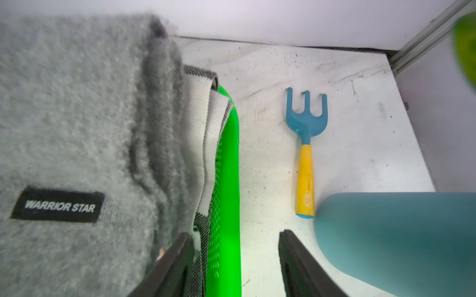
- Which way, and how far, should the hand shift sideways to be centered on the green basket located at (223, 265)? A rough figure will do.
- Around 1 centimeter to the left.
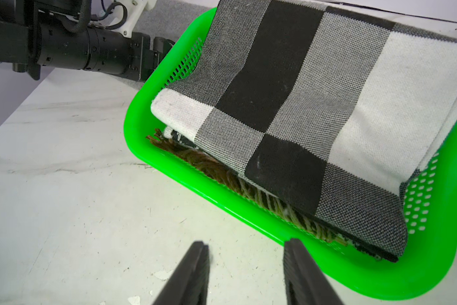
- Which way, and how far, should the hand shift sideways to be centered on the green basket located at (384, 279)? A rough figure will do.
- Around 11 centimeters to the right.
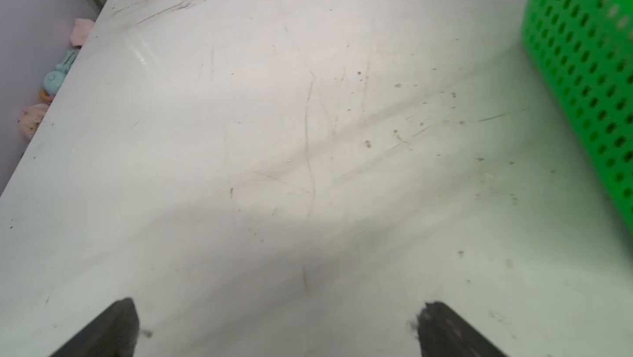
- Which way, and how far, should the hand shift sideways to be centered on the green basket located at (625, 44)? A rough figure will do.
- Around 15 centimeters to the right.
